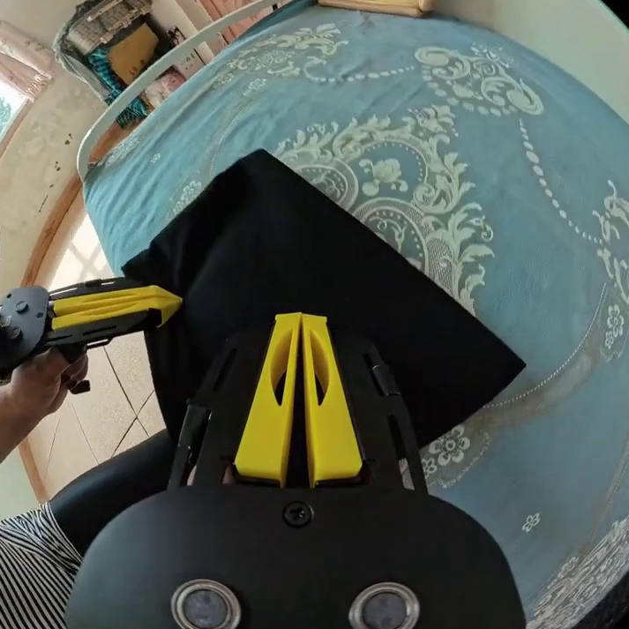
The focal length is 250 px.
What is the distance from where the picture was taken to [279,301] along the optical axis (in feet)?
0.554

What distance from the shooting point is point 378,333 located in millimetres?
154

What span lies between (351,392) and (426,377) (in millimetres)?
88

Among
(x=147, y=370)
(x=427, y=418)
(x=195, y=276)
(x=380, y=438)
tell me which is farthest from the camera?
(x=147, y=370)

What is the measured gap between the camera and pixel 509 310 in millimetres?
148

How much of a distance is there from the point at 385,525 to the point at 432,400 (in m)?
0.118

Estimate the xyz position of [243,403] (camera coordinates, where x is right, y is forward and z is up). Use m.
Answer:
(-0.022, 0.073, -0.028)

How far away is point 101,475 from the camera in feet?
0.523

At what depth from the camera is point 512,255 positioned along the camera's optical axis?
0.502 ft

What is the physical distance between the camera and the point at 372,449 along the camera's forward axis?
2.46 inches

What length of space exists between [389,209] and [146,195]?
11.66 inches

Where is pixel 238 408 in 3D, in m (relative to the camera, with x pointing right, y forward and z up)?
(-0.023, 0.071, -0.029)

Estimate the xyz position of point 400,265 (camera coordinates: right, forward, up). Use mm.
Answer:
(57, 159, 33)

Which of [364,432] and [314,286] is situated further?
[314,286]

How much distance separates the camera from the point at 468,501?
0.126m

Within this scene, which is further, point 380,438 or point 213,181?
point 213,181

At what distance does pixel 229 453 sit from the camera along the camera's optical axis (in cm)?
5.8

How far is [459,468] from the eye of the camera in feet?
0.440

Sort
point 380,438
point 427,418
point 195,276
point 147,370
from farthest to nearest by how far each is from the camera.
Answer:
point 147,370 > point 195,276 > point 427,418 > point 380,438

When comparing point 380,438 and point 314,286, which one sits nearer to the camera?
point 380,438

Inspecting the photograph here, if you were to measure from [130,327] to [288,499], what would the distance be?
160mm

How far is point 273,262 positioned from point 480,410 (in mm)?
178

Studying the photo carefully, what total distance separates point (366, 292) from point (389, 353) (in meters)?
0.042
